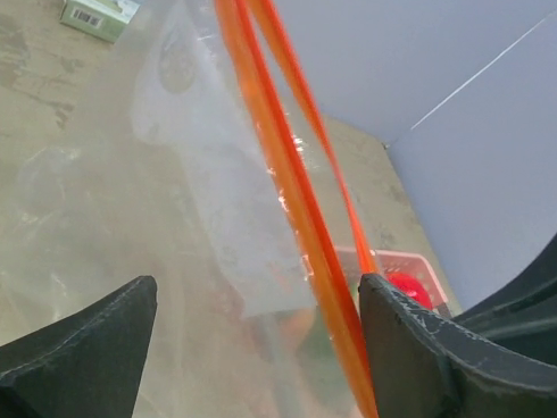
The spot at pixel (61, 299) sits 12.8 inches from the camera.
The spot at pixel (417, 99) sits 33.6 inches from the camera.
The spot at pixel (490, 370) sits 2.7 inches from the camera.
The spot at pixel (388, 152) sits 37.7 inches from the camera.
The spot at pixel (487, 279) sits 29.3 inches from the camera.
The spot at pixel (85, 109) sits 17.2 inches from the camera.
The spot at pixel (420, 394) lies at roughly 3.5 inches from the camera.
